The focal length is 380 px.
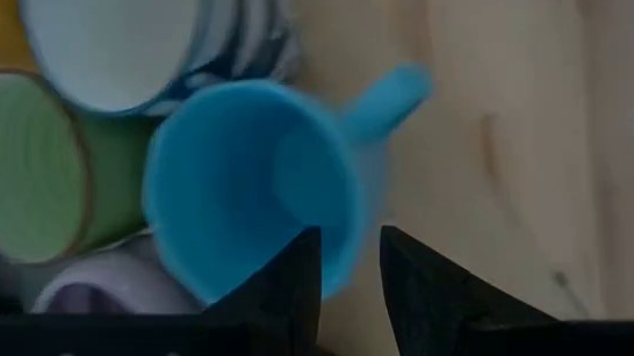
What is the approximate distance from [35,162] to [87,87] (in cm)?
4.6

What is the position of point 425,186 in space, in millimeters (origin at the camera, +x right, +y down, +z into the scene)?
(60, 4, 205)

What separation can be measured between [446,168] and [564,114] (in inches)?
6.86

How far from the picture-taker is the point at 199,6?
0.118m

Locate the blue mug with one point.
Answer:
[258,189]

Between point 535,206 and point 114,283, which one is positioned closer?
point 114,283

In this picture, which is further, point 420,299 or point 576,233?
point 576,233

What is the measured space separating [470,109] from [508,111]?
0.098 feet

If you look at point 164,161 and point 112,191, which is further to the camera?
point 112,191

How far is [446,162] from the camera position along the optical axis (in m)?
0.200

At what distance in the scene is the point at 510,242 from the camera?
0.195m

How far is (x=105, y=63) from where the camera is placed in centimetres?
13.1

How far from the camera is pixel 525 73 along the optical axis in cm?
30.8

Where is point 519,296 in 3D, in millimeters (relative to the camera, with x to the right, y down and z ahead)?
(108, 63, 196)

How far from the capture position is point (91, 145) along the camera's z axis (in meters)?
0.151

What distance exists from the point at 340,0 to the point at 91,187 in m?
0.156

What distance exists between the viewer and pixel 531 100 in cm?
30.9

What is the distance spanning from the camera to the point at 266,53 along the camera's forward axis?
166mm
